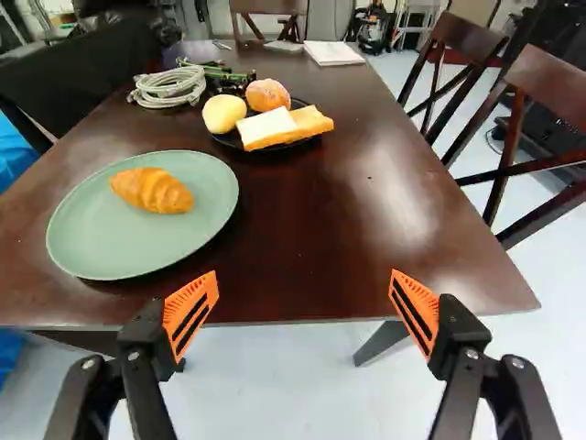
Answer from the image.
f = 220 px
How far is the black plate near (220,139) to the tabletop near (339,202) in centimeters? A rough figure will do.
28 centimeters
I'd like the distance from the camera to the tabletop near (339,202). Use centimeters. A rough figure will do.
35 centimeters
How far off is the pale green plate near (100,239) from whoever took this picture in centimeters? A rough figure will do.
29 centimeters
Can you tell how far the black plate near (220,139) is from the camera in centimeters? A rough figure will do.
44 centimeters
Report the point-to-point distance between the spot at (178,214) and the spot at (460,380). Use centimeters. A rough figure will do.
34 centimeters
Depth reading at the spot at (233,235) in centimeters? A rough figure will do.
31 centimeters
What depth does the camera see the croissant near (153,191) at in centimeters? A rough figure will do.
30 centimeters
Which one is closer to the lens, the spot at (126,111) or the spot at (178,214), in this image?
The spot at (178,214)
